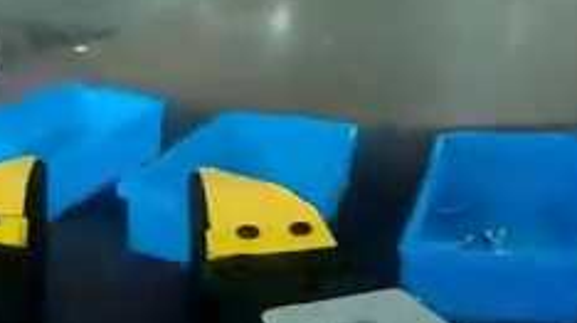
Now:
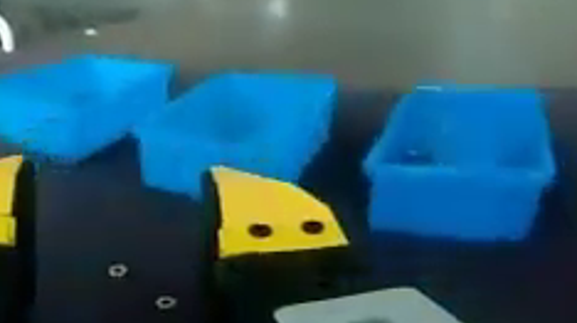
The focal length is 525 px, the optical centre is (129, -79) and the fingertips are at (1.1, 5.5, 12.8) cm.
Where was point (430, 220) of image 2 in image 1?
[472, 299]
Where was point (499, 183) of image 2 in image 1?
[556, 263]
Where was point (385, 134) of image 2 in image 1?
[421, 201]
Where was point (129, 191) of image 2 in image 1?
[116, 256]
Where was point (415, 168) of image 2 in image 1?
[464, 250]
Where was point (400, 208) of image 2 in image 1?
[439, 284]
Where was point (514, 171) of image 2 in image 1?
[570, 246]
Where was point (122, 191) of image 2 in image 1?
[105, 258]
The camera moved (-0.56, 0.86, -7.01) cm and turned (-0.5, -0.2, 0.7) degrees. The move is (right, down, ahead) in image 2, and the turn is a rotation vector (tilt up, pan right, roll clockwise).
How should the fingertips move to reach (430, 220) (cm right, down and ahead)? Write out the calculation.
Same point in image 1: (472, 299)
Lens distortion: too large to triangulate
Estimated depth ≈ 23.6 cm
Right of the camera ≈ 17.9 cm
Down from the camera ≈ 17.8 cm
From the fingertips = (right, down, depth) - fingertips = (17.9, 17.8, 23.6) - (1.1, 5.5, 12.8) = (16.8, 12.3, 10.8) cm
Would closing now pinch that exact spot? no
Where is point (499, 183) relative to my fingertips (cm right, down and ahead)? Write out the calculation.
Same point in image 1: (556, 263)
Lens distortion: too large to triangulate
Estimated depth ≈ 20.9 cm
Right of the camera ≈ 20.5 cm
Down from the camera ≈ 14.5 cm
From the fingertips = (right, down, depth) - fingertips = (20.5, 14.5, 20.9) - (1.1, 5.5, 12.8) = (19.4, 9.0, 8.1) cm
Would closing now pinch that exact spot? no
